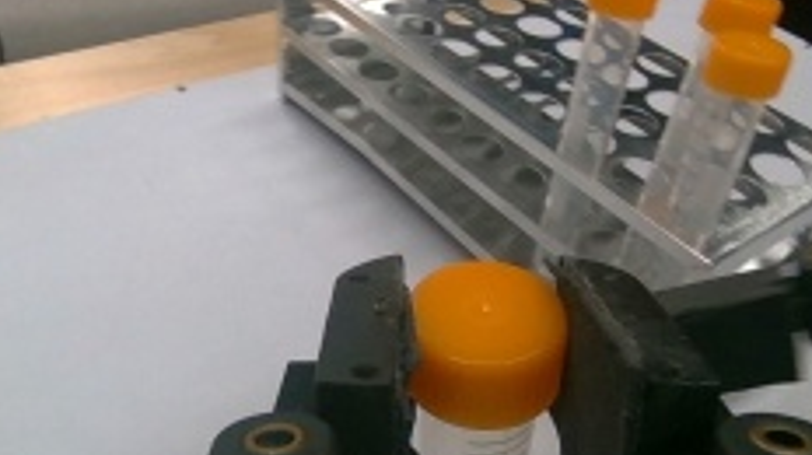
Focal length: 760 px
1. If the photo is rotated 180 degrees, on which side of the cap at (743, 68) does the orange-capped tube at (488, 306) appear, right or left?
right
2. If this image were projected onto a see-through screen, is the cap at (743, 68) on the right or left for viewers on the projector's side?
right
